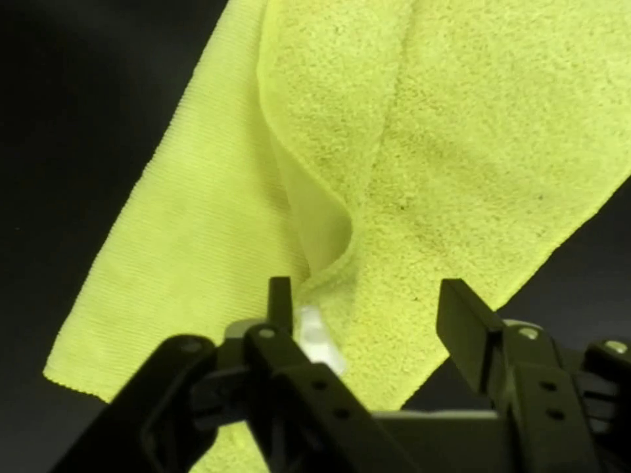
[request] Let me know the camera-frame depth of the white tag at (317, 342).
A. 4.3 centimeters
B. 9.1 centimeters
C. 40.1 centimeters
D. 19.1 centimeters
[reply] D. 19.1 centimeters
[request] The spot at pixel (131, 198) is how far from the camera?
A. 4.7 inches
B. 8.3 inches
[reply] B. 8.3 inches
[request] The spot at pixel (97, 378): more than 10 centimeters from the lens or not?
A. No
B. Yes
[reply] B. Yes
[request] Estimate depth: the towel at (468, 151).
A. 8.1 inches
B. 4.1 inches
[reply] A. 8.1 inches
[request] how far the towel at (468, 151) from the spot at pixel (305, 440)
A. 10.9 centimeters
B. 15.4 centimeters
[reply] B. 15.4 centimeters
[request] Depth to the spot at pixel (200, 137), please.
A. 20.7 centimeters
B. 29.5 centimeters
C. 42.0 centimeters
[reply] A. 20.7 centimeters
